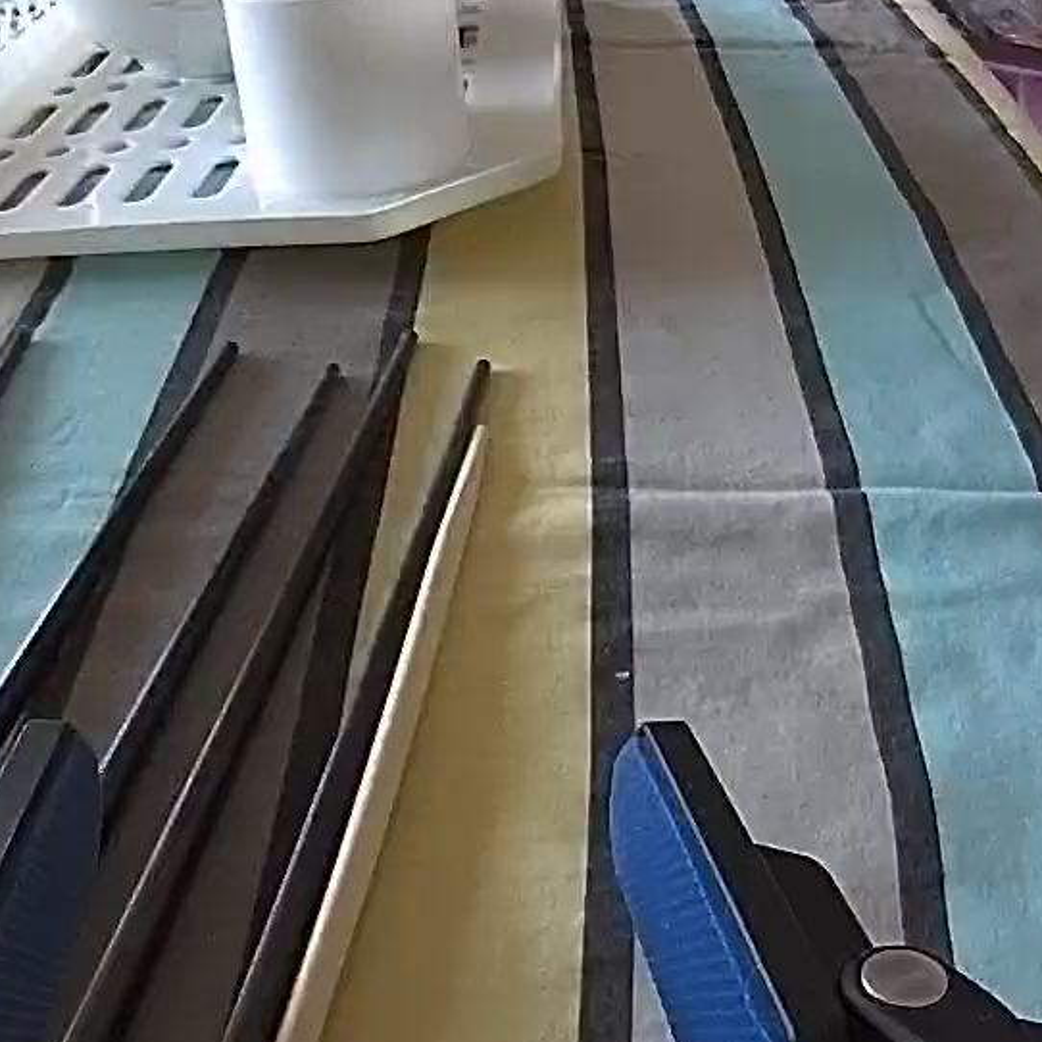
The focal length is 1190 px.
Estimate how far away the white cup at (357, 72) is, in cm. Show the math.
Actual size ~ 6.3 cm
Opposite edges: (237, 85), (461, 62)
Size in pixels = sqrt((461 - 237)**2 + (85 - 62)**2) = 225 px
Distance = focal length * actual size / size in pixels = 1190 * 6.3 / 225 = 33.3 cm
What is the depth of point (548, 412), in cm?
26.5
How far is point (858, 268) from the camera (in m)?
0.304
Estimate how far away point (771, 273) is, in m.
0.303
